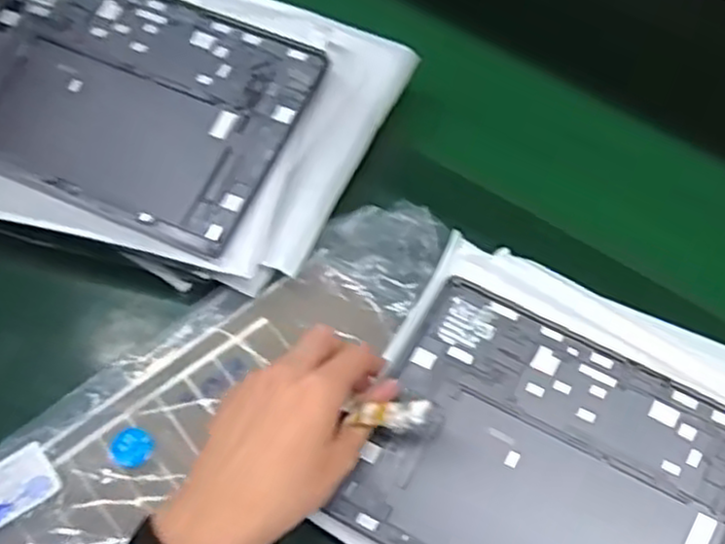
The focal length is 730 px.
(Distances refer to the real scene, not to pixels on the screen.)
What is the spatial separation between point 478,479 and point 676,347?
15.4 cm

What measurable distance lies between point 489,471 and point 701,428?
130 mm

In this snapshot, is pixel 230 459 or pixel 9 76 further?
pixel 9 76

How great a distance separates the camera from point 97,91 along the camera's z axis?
23.19 inches

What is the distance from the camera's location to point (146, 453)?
0.480 meters

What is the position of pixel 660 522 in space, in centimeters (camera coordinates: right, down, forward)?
(17.1, 14.4, 38.0)

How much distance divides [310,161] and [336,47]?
89mm

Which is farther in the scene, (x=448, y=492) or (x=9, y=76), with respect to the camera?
(x=9, y=76)

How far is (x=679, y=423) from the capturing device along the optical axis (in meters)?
0.402

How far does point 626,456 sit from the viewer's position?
399 millimetres

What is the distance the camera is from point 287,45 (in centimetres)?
56.4

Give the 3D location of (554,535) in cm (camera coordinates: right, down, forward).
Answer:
(11.0, 15.3, 39.0)

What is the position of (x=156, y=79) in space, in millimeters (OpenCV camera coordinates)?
(-140, -130, 585)

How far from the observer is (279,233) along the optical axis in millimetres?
516

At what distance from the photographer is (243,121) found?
1.805 ft

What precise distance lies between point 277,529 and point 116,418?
0.177 m

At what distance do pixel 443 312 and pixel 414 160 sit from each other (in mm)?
169

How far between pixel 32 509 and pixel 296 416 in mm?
203

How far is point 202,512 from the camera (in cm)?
35.9

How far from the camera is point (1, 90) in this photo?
1.999 ft
